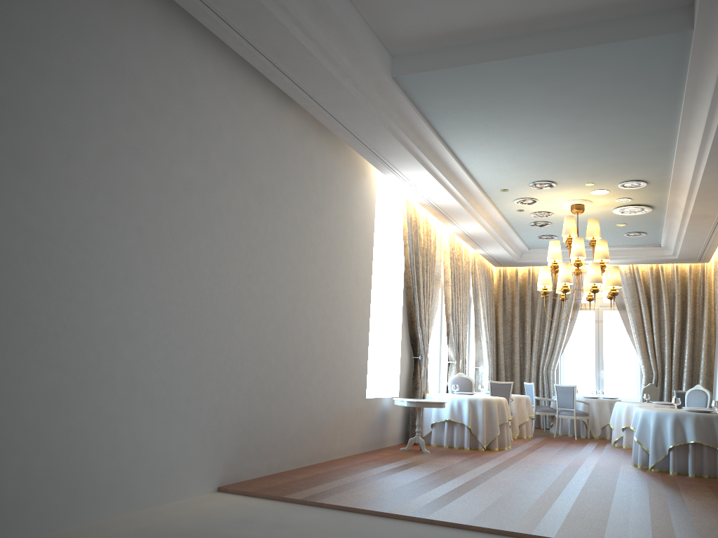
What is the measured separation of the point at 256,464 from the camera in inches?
253

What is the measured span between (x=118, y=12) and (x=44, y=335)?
254 centimetres

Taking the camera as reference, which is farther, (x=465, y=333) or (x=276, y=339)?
(x=465, y=333)

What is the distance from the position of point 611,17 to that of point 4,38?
5.09 metres

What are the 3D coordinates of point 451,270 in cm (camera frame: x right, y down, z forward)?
(190, 2, 1284)

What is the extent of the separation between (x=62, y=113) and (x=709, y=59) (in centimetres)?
571

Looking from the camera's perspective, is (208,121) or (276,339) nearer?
(208,121)

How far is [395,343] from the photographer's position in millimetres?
10462

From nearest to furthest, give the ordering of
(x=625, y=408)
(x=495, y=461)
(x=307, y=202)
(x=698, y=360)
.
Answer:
(x=307, y=202) < (x=495, y=461) < (x=625, y=408) < (x=698, y=360)

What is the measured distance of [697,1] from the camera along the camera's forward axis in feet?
17.2

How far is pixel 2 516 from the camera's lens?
3.87 m

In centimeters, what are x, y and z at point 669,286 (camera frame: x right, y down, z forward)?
(742, 41, 1487)

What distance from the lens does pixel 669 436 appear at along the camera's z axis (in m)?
8.48

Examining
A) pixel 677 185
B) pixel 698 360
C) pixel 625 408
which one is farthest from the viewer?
pixel 698 360

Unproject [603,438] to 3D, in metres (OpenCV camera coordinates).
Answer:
(5.26, 3.65, 13.39)

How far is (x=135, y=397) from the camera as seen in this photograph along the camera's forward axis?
4911 mm

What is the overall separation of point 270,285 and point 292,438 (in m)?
1.81

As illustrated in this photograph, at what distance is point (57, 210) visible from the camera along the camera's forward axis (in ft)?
14.1

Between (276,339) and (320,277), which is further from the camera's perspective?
(320,277)

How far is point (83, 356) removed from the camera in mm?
4460

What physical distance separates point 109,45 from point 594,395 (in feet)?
41.3

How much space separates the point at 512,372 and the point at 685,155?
27.7 feet

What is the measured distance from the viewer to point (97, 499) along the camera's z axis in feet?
14.9
